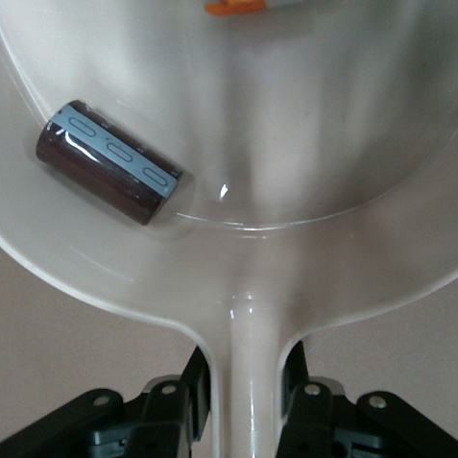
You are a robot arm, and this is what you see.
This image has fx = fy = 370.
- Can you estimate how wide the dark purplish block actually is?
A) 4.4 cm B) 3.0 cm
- B) 3.0 cm
